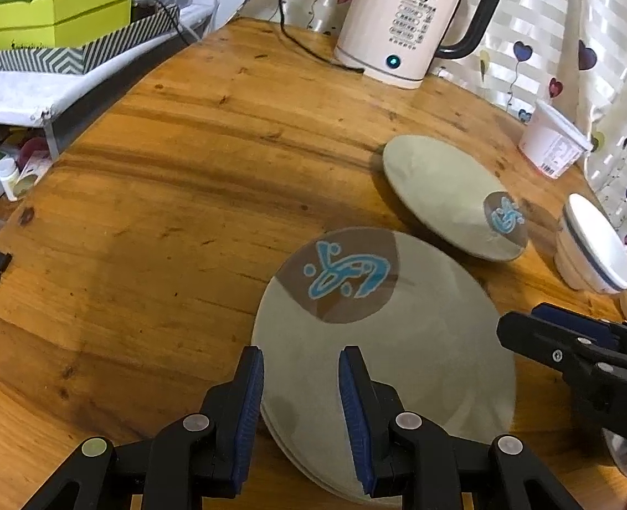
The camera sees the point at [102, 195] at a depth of 19.0 centimeters.
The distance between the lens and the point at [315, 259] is 17.5 centimeters.
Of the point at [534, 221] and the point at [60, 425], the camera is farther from the point at [534, 221].
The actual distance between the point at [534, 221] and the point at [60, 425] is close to 44.1 centimeters.
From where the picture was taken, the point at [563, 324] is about 15.3 centimeters away.
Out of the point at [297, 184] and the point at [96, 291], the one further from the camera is the point at [297, 184].
